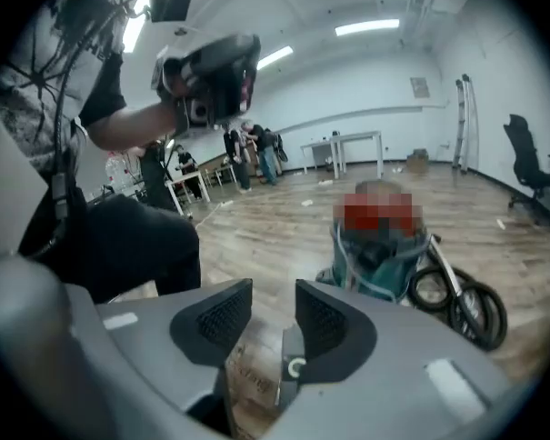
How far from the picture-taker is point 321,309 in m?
0.075

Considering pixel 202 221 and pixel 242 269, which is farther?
pixel 202 221

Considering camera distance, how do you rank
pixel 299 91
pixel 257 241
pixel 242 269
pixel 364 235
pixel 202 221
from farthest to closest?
pixel 299 91 > pixel 202 221 > pixel 257 241 > pixel 242 269 > pixel 364 235

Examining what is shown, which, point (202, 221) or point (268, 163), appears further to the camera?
point (268, 163)

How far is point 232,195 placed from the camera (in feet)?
9.807

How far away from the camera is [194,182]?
3.254 metres

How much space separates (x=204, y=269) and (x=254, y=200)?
58.14 inches

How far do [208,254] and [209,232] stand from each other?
45.7cm

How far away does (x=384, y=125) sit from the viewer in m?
2.483

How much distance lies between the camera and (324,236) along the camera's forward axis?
89.6 centimetres

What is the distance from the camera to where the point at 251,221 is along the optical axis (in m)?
1.422

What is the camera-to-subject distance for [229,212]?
1894 mm

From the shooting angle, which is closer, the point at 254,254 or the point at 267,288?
the point at 267,288

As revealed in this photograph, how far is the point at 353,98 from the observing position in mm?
2493

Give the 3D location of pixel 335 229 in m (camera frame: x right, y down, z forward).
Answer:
(0.177, 0.028, 0.377)

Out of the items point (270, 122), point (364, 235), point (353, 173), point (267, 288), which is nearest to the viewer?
point (364, 235)

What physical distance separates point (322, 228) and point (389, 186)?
28.40 inches

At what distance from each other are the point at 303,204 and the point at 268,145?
1903 millimetres

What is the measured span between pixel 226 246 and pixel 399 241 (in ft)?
3.523

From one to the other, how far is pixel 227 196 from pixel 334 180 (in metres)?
2.210

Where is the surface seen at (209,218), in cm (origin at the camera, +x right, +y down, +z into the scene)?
(-93.9, -1.6, 185.5)

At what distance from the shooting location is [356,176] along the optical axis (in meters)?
2.119

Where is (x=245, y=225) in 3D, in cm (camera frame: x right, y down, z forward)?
(-30.1, 6.0, 135.6)
